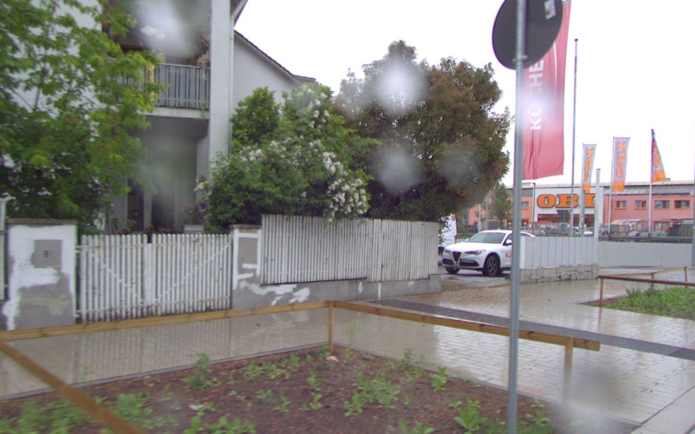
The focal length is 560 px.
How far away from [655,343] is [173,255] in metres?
7.04

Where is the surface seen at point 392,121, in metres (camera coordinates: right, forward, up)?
(1.08, 13.99, 2.25)

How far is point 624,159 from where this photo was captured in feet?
162

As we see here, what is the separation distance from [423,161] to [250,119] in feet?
12.5

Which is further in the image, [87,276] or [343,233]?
[343,233]

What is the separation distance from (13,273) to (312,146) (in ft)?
19.1

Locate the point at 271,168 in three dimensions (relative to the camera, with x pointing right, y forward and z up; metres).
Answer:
(-1.27, 9.24, 0.77)

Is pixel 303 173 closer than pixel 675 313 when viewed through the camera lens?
Yes

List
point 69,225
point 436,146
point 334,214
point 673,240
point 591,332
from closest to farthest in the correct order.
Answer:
point 69,225 → point 591,332 → point 334,214 → point 436,146 → point 673,240

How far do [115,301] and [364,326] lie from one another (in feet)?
11.7

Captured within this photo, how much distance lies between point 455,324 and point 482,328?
0.41 meters

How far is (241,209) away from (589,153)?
4961cm

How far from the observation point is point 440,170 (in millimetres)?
12166

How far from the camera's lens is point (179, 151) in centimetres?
1510

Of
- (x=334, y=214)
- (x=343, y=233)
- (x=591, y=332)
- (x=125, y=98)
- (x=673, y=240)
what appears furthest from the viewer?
(x=673, y=240)

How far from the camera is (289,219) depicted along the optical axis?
1005cm

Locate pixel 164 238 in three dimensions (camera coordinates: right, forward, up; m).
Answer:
(-2.74, 8.16, -0.31)

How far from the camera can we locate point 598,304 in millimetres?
12204

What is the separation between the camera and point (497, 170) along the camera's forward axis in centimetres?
1190

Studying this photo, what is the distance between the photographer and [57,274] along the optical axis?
7.01 m

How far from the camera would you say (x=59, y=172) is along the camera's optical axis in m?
8.07

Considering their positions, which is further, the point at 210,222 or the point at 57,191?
the point at 210,222

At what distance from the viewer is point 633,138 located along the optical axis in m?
49.1
